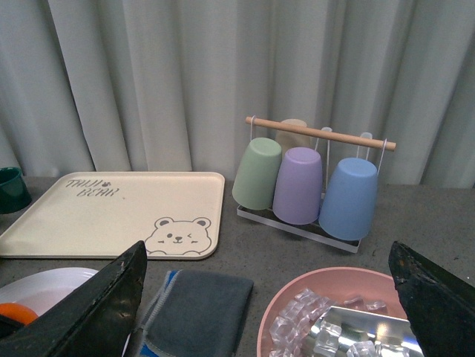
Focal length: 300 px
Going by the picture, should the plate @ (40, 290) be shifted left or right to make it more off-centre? Left
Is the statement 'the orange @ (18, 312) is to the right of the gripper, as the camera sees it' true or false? False
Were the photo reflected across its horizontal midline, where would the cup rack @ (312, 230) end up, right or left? Right
